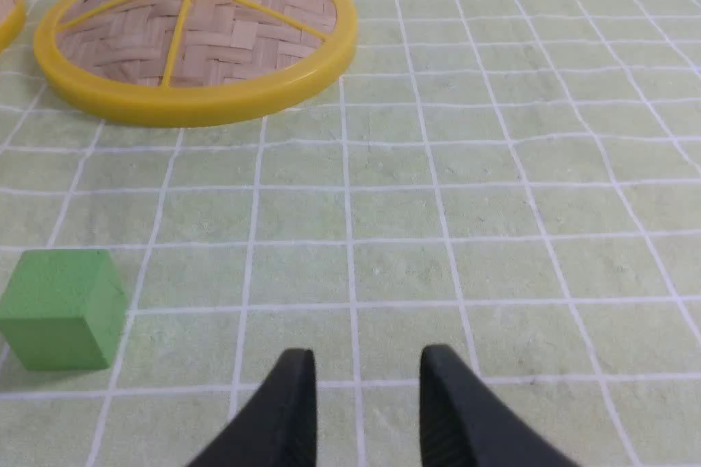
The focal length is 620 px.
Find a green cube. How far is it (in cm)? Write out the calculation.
Position in the image: (60, 312)
Endpoints: (60, 250), (60, 369)
Apparent size = 369 - 250 = 119 px
Actual size: about 4.7 cm
Depth = focal length * actual size / apparent size = 620 * 4.7 / 119 = 24.5 cm
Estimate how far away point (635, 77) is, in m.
0.411
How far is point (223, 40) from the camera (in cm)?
39.2
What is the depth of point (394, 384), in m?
0.242
